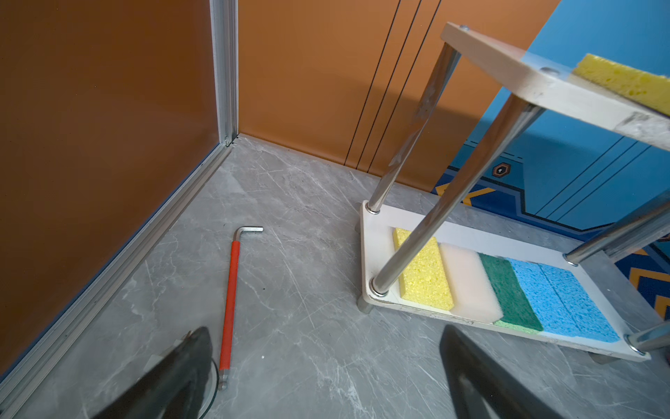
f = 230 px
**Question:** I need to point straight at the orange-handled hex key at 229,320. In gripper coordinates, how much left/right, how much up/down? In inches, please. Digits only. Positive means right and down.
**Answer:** -5, 7

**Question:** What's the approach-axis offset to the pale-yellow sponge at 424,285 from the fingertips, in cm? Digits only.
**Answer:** 20

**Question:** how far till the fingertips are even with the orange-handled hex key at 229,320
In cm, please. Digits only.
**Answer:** 15

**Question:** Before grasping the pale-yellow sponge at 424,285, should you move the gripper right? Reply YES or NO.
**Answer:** YES

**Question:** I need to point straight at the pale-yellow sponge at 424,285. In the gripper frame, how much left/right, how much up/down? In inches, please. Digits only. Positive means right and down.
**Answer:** 6, 7

